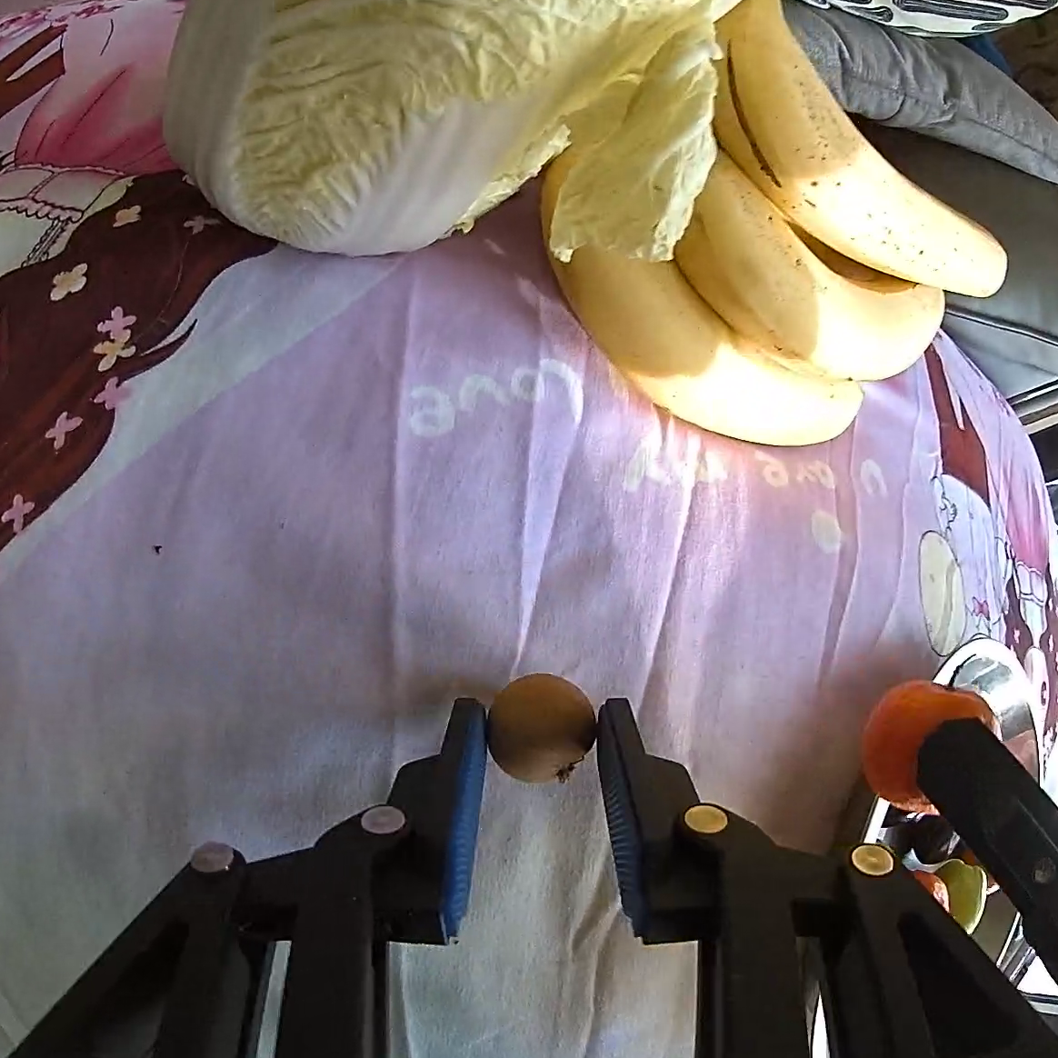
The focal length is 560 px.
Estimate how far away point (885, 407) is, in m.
0.243
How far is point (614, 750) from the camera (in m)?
0.106
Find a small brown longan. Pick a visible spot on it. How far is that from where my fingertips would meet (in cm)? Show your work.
Where the fingertips would meet: pixel (534, 718), depth ≈ 13.1 cm
Small brown longan: pixel (540, 717), depth ≈ 11.9 cm
Forward = object depth - fingertip depth = 11.9 - 13.1 = -1.2 cm
Right of the fingertips ≈ 0.1 cm
Down from the fingertips ≈ -0.3 cm
Total distance = √(forward² + right² + down²) = √((-1.2)² + 0.1² + (-0.3)²) = 1.2 cm
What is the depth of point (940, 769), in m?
0.083
